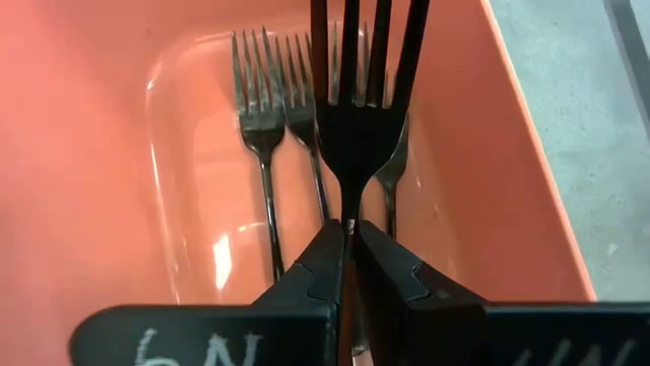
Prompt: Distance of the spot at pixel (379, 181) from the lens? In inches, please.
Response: Depth: 7.0in.

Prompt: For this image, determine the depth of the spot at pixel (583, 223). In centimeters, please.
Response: Close to 101.1cm.

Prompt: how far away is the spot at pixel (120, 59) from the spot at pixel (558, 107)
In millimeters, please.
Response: Just about 1268mm.

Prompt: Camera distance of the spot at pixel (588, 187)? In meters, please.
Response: 1.028m from the camera.

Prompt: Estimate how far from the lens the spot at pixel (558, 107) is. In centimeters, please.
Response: About 106.9cm from the camera.

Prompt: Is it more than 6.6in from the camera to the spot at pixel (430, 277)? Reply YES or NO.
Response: NO

